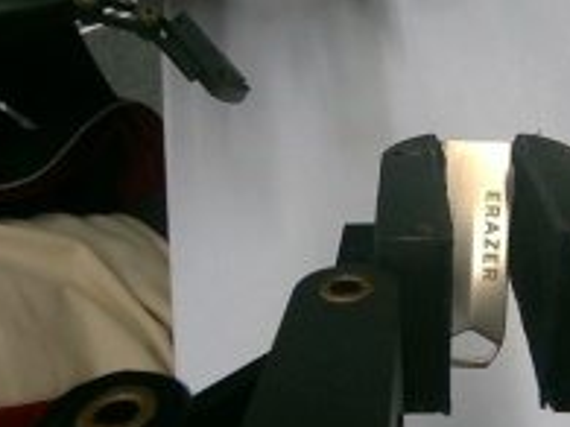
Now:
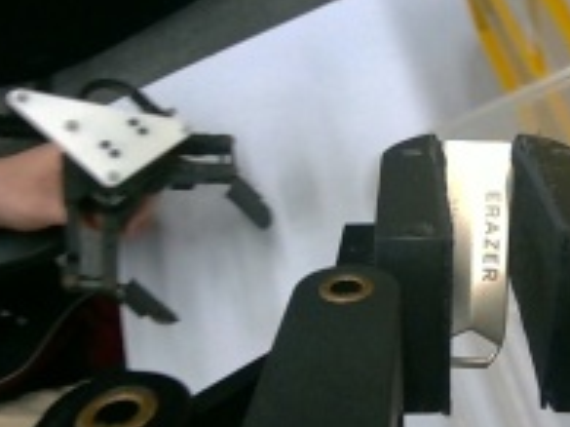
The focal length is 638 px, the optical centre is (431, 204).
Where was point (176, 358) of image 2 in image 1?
[238, 167]
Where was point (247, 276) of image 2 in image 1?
[344, 65]
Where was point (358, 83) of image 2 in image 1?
out of view
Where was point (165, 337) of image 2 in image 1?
[223, 140]
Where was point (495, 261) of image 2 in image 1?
moved
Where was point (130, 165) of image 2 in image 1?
out of view
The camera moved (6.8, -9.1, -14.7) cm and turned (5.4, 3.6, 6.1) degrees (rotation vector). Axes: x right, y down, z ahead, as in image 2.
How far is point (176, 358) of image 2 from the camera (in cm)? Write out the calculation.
Match in image 1: (238, 167)
Lens distortion: small
Without the rotation = (238, 167) rotated by (-5.4, -3.6, -6.1) degrees = (194, 250)
Shift in y = 250 - 358 = -108 px
Pixels from centre = 250 - 204 = 46 px
Depth = (focal length * move down - pixels from centre * move ahead) / shift = (638 * (-9.1) - 46 * (-14.7)) / (-108) = (-5805.8 - (-676.2)) / (-108) = -5129.6 / (-108) = 47.5 cm
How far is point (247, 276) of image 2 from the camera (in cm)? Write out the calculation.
Match in image 1: (344, 65)
Lens distortion: small
Without the rotation = (344, 65) rotated by (-5.4, -3.6, -6.1) degrees = (293, 138)
Shift in y = 138 - 276 = -138 px
Pixels from centre = 138 - 204 = -66 px
Depth = (focal length * move down - pixels from centre * move ahead) / shift = (638 * (-9.1) - (-66) * (-14.7)) / (-138) = (-5805.8 - 970.2) / (-138) = -6776 / (-138) = 49.1 cm
